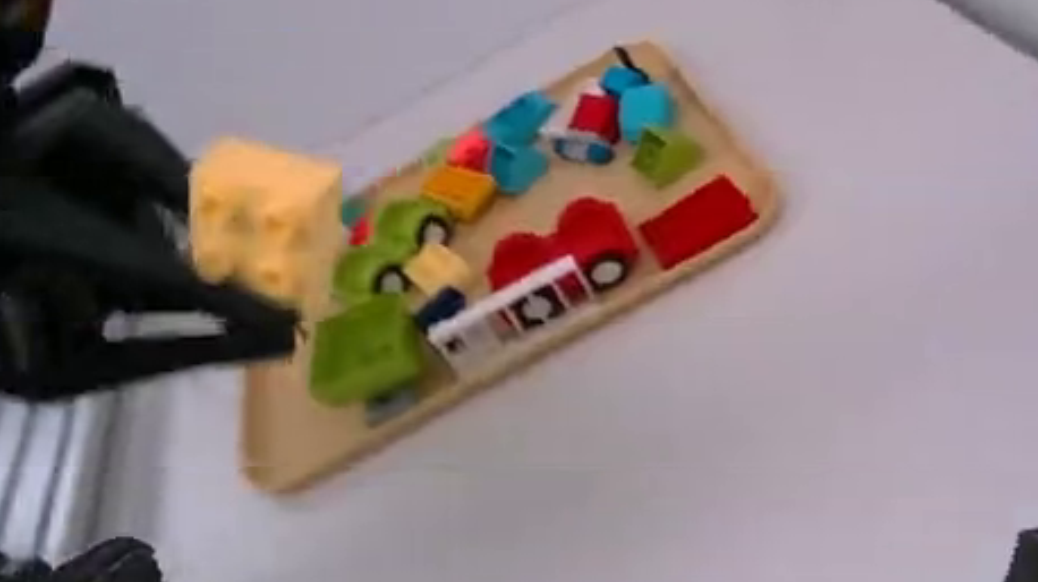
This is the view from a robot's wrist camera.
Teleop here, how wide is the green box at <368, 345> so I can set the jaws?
around 2.9 inches
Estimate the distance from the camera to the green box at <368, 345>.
around 22.3 inches
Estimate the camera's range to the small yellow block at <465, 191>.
around 25.7 inches
